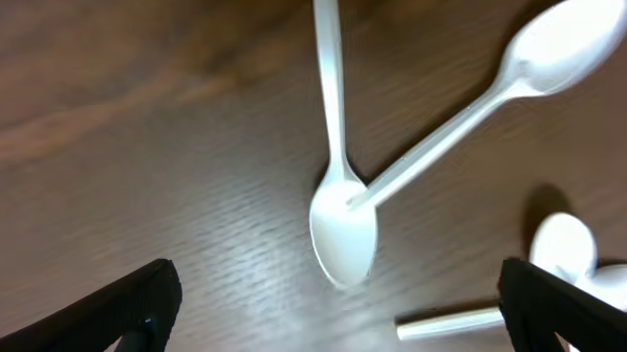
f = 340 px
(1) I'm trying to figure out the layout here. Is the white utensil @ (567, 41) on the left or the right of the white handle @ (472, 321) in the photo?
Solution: right
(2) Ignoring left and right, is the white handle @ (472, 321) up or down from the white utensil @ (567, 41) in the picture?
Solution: down
